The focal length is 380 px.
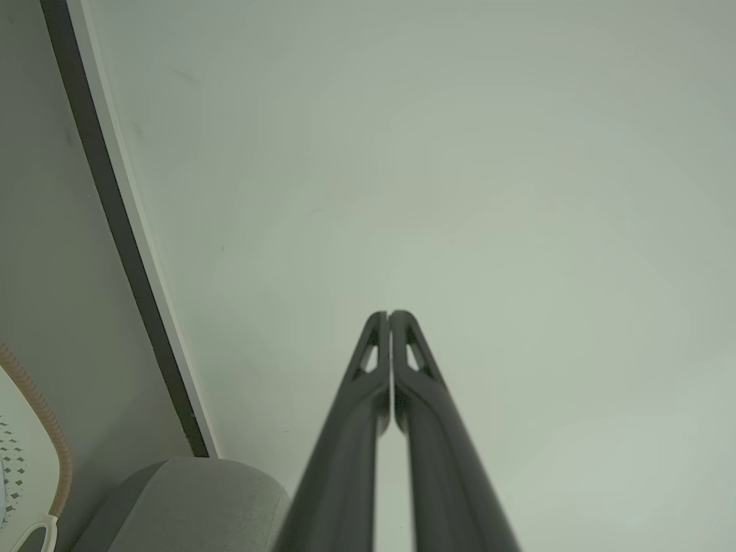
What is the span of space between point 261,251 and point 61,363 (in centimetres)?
35.8

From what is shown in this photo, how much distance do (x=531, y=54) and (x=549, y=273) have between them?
35.8 centimetres

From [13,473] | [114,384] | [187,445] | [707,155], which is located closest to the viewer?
[13,473]

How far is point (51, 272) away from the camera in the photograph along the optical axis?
22.24 inches

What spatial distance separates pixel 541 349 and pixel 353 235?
17.73 inches

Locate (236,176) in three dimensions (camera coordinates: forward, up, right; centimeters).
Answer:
(62.8, 16.4, -21.6)

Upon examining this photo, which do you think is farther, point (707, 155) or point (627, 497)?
point (627, 497)

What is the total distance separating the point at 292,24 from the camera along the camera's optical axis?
52.6 centimetres

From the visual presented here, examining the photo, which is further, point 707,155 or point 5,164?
point 707,155

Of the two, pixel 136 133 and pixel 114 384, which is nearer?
pixel 136 133

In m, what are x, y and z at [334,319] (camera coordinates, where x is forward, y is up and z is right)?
(0.743, -0.087, -0.065)

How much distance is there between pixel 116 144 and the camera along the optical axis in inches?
23.94

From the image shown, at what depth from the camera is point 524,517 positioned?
991 mm

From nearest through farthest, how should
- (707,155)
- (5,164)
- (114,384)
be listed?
(5,164) → (707,155) → (114,384)

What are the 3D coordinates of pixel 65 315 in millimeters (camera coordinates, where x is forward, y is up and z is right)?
(589, -63, -480)

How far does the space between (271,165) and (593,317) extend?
0.66 metres

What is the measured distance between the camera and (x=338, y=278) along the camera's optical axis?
701 millimetres

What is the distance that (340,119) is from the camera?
1.897 feet

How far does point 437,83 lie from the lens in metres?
0.55

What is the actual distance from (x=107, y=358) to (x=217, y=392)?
0.25 metres

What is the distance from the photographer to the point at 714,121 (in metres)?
0.54

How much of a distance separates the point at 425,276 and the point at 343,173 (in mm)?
234

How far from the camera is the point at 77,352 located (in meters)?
0.61
